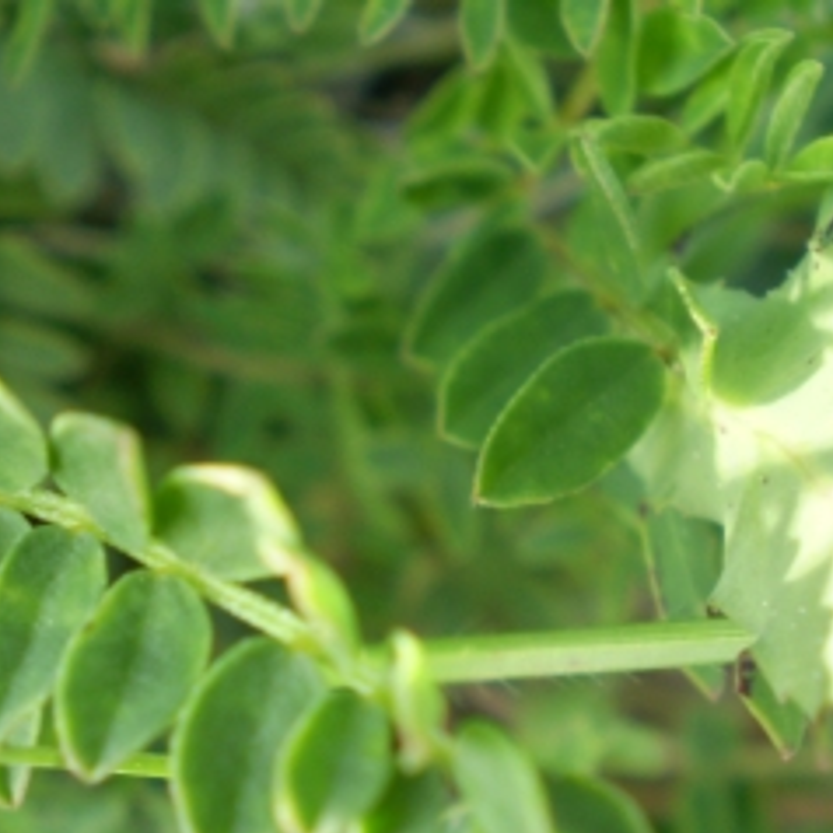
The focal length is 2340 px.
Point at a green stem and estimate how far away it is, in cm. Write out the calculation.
Position in the image: (586, 652)
Edges: (428, 663), (754, 638)
Apparent size = sqrt((754 - 428)**2 + (663 - 638)**2) = 327 px
Physical size ~ 1.5 cm
Depth = focal length * physical size / apparent size = 2340 * 1.5 / 327 = 10.7 cm
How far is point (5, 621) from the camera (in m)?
0.113
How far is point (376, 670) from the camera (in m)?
0.107
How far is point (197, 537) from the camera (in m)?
0.112
